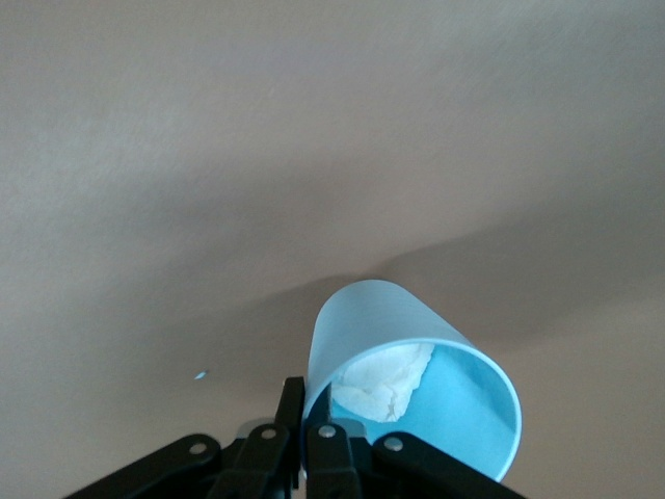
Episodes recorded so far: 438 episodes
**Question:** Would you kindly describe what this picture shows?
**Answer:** A gripper is at a light-blue cup with something white and crumpled inside, against a plain greyish-beige surface.

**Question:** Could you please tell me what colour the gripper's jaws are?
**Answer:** The gripper's jaws are black.

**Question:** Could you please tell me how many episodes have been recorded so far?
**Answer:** So far, 438 episodes have been recorded.

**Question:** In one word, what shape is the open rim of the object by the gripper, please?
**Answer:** Round

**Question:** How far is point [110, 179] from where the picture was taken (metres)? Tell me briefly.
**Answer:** Roughly 0.217 meters.

